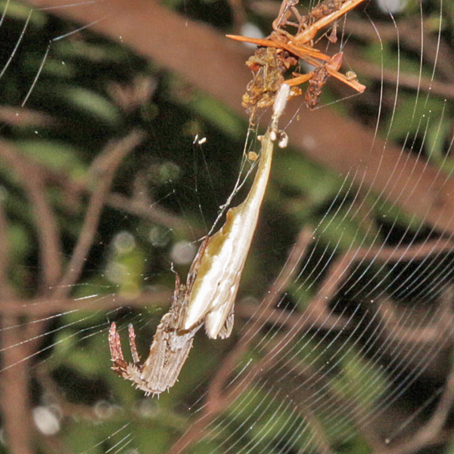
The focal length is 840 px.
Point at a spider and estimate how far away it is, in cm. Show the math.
Position in the image: (162, 343)
Endpoints: (136, 387), (207, 237)
Size in the image = √((207 - 136)² + (387 - 237)²) = 166 px
True size ≈ 1.2 cm
Distance from the camera = focal length × true size / size in the image = 840 × 1.2 / 166 = 6.1 cm
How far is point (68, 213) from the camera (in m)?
0.09
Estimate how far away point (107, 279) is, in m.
0.08
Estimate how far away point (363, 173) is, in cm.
8.5
